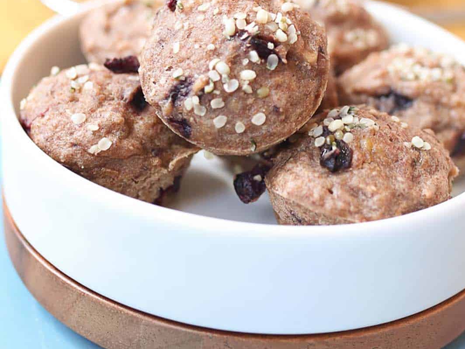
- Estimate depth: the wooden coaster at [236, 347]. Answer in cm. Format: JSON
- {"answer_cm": 33.6}
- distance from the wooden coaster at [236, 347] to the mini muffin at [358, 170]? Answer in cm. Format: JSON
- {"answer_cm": 5.3}
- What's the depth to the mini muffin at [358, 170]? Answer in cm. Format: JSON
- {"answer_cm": 34.4}
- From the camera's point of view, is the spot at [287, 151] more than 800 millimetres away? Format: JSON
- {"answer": false}
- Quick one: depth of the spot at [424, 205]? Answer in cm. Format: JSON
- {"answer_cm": 34.2}
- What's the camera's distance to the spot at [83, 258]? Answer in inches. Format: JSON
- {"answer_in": 13.5}
